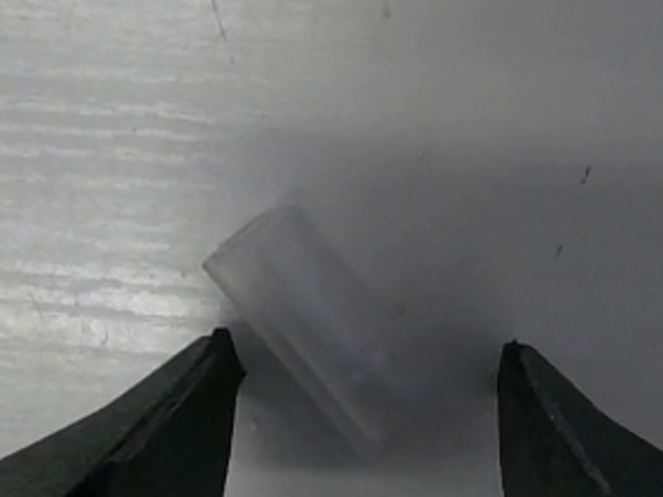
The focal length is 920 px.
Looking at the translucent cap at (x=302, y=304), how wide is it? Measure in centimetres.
It's about 2.0 cm across.
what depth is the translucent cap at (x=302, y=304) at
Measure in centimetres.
Around 15.0 cm.
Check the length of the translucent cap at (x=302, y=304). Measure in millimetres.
Around 39 mm long.
